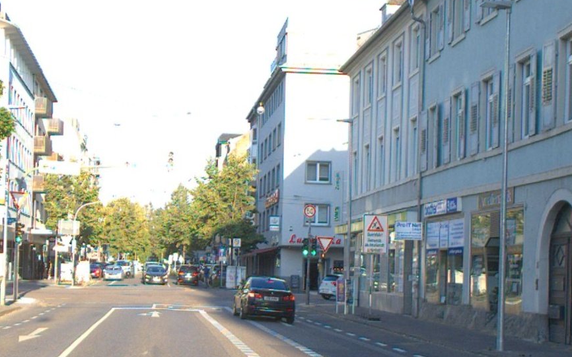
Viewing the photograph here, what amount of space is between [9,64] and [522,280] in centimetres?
4956

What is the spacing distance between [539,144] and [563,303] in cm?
390

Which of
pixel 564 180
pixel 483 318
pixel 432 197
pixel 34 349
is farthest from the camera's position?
pixel 432 197

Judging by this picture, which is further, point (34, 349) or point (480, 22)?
point (480, 22)

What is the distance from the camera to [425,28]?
129 feet

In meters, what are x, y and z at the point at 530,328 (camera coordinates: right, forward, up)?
(6.12, 27.31, -3.62)

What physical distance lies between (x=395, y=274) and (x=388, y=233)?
6514 millimetres

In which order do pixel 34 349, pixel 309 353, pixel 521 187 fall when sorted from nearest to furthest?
pixel 34 349 < pixel 309 353 < pixel 521 187

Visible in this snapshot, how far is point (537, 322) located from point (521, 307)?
3.83 ft

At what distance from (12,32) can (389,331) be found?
4712 centimetres

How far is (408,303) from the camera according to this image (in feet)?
134

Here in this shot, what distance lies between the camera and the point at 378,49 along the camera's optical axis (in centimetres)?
4730

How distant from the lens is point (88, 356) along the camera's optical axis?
57.1ft

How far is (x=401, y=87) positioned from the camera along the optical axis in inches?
1695

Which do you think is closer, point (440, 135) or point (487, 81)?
point (487, 81)

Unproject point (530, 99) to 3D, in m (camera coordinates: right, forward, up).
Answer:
(6.17, 27.95, 1.88)

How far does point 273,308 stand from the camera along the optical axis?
113ft

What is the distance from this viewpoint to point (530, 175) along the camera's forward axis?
28.0 meters

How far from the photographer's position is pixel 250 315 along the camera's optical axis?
115 feet

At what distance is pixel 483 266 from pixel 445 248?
3396 mm

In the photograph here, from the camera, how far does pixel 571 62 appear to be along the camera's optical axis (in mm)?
25812

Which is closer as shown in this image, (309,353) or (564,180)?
(309,353)

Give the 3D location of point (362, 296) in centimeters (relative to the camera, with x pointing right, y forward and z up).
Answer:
(349, 4874, -513)
